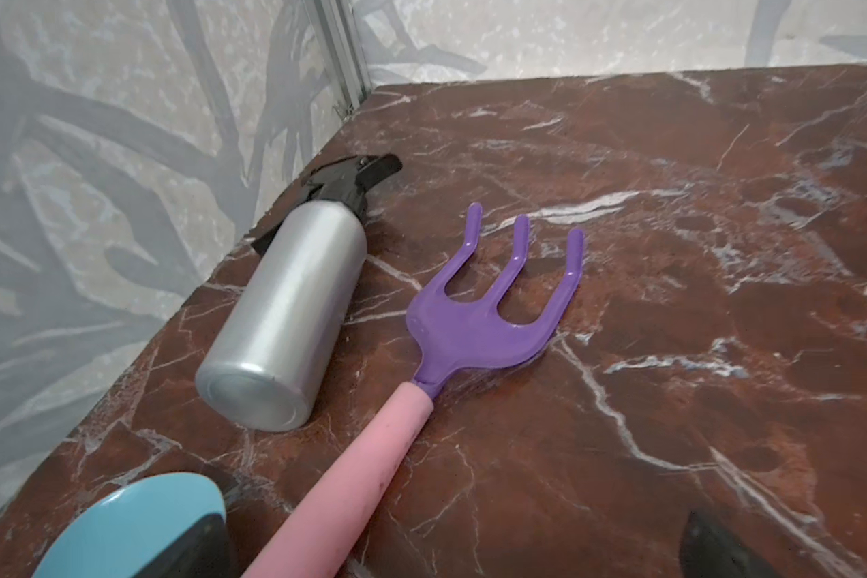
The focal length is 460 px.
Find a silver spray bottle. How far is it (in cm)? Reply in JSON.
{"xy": [260, 374], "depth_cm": 18.0}
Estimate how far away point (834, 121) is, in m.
0.297
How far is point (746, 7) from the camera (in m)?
0.376
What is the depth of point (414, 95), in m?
0.441
